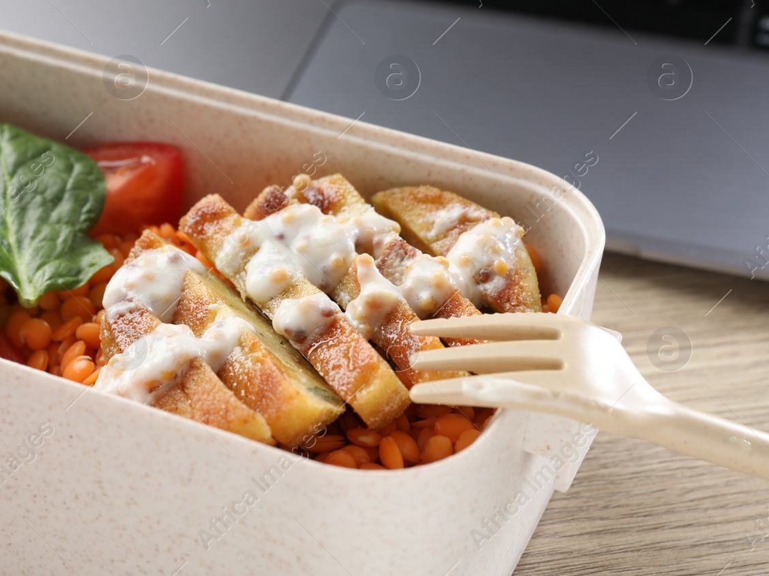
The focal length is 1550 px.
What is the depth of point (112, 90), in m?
0.371
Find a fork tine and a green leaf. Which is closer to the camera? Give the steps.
Fork tine: pixel (493, 356), depth ≈ 29.2 cm
Green leaf: pixel (9, 204), depth ≈ 36.5 cm
Comparison: 29.2 < 36.5
Closer to the camera: fork tine
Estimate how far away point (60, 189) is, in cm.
36.6
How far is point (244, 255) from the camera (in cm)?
33.6
